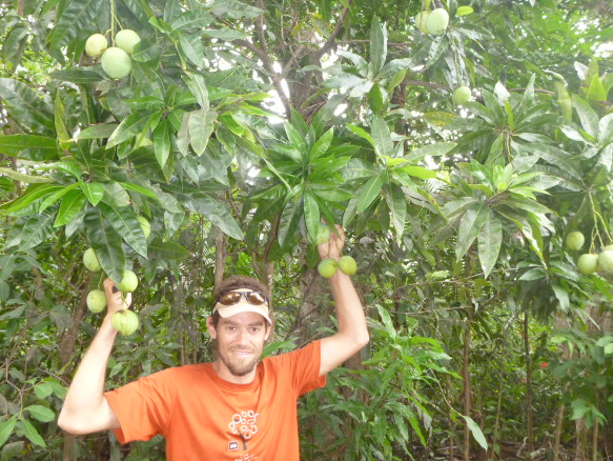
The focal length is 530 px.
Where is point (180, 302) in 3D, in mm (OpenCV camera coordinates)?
(-730, 417, 3115)

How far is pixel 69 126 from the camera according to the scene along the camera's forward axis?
1441mm

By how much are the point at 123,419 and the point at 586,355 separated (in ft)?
10.6

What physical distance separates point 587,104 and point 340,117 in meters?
0.88

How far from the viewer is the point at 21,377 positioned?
243 cm

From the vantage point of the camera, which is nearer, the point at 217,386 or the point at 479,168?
the point at 479,168

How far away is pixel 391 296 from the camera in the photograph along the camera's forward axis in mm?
3350

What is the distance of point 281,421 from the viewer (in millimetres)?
2041

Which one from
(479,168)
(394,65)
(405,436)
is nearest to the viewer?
(479,168)

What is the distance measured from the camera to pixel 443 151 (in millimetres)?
1627

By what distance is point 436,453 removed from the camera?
5.09 m

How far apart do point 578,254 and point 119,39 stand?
5.93 feet

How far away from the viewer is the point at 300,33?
3392 millimetres

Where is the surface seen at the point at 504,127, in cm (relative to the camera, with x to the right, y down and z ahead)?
(72, -37, 192)

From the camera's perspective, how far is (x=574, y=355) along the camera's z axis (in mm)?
4278

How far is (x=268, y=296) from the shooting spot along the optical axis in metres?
2.31

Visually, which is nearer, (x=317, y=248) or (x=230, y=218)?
(x=230, y=218)

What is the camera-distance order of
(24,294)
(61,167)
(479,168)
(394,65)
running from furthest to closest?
1. (24,294)
2. (394,65)
3. (479,168)
4. (61,167)

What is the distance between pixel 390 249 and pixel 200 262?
1.20 meters

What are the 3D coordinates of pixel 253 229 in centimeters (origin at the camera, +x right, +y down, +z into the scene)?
(-19, 0, 197)

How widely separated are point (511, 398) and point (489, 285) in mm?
2341

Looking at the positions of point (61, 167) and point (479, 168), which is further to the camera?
point (479, 168)

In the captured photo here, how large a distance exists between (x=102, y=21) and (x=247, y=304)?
1073 mm
